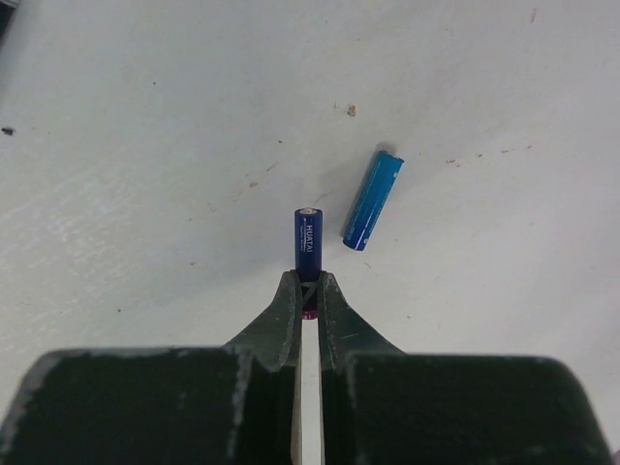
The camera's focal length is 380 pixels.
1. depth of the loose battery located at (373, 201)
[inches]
6.3 inches.
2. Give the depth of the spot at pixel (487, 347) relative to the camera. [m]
0.258 metres.
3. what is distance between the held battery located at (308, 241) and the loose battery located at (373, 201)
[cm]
3.8 centimetres.
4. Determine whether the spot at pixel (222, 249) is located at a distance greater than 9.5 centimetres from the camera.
Yes.
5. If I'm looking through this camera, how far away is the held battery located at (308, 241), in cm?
13.8 centimetres.
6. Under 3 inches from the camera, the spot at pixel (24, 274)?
No.
